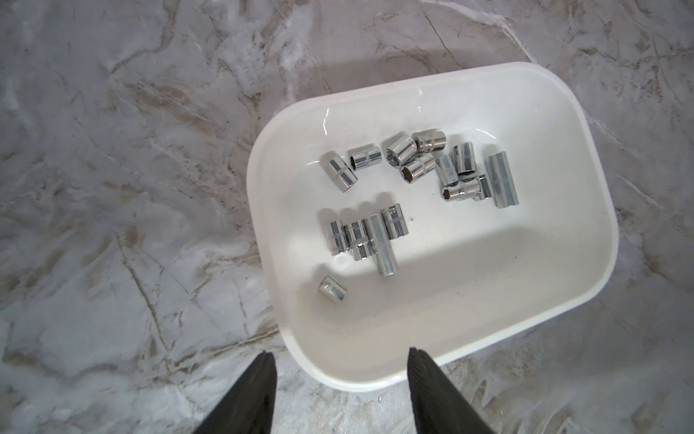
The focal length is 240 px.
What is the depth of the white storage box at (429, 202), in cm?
13.9
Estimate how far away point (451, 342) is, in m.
0.159
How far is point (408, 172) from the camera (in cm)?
20.7
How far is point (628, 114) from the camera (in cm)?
26.7
